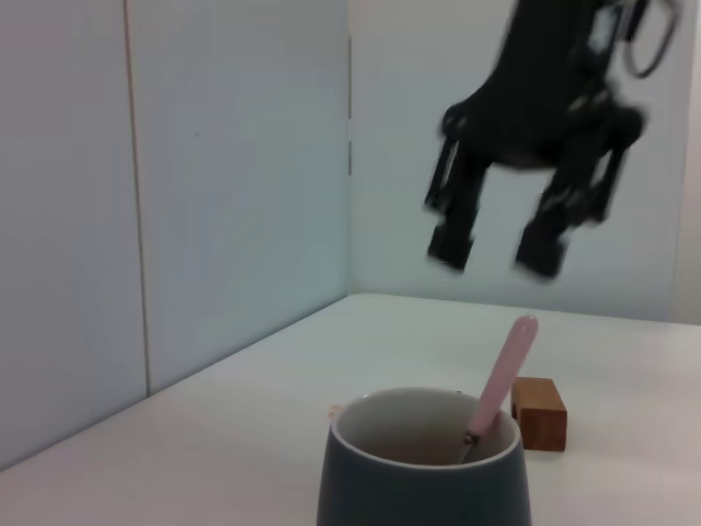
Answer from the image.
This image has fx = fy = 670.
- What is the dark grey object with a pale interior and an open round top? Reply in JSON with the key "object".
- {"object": "cup"}
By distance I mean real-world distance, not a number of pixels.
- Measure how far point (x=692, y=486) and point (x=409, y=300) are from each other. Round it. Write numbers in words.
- Forty-eight centimetres.
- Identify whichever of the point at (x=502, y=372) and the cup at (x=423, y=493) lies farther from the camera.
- The point at (x=502, y=372).
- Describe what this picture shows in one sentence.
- A dark two-fingered gripper hangs above a white surface where a dark grey cup with a pink-handled utensil in it stands near a brown block.
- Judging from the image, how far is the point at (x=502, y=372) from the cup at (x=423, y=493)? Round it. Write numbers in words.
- Eight centimetres.
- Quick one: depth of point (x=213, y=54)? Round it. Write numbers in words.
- Fifty-eight centimetres.
